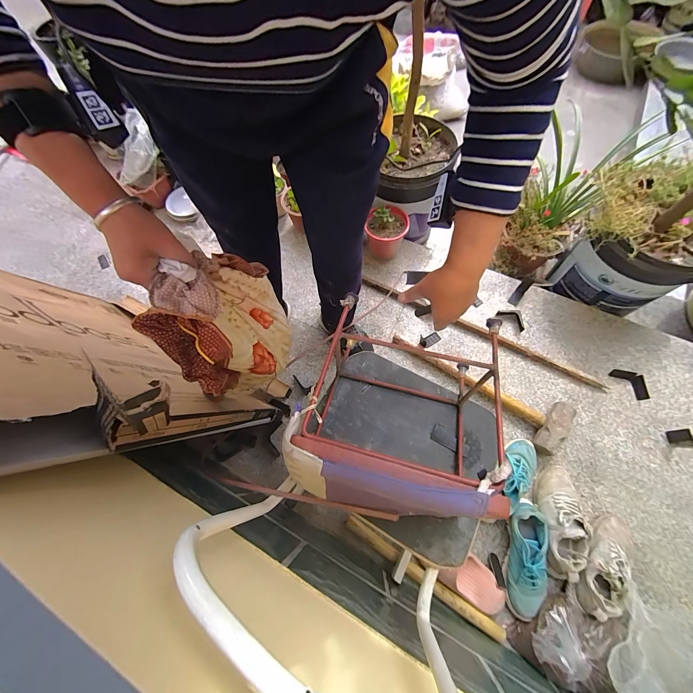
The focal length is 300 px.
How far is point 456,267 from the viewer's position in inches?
15.19

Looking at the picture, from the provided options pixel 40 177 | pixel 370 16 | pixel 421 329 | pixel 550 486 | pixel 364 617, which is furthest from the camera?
pixel 40 177

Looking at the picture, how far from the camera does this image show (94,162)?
330 millimetres

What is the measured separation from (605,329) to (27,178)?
9.341 ft

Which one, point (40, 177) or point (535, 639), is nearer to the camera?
point (535, 639)

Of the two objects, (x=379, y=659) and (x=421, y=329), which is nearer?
(x=379, y=659)

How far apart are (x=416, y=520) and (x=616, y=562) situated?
613 millimetres

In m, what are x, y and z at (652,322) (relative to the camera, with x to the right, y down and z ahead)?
(1.222, -0.098, 1.188)

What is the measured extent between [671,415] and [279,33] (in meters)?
1.347

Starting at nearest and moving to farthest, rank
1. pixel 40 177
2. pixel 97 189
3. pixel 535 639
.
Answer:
1. pixel 97 189
2. pixel 535 639
3. pixel 40 177

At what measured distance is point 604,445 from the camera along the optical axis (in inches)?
35.95

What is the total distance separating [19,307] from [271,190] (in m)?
0.636

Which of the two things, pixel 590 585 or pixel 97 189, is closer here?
pixel 97 189

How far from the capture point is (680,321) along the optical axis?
1213mm

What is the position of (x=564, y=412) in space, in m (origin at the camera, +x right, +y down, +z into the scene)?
(0.658, 0.200, 0.903)

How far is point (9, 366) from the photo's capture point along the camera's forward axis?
39.6 centimetres

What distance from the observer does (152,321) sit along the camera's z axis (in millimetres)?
381

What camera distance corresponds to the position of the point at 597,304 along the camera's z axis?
3.542 feet

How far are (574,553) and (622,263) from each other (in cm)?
82.5

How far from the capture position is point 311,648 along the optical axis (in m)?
0.355

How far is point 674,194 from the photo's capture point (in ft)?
2.976

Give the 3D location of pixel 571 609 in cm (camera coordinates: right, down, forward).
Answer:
(53.7, 62.5, 71.5)

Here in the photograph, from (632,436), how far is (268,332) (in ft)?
3.678
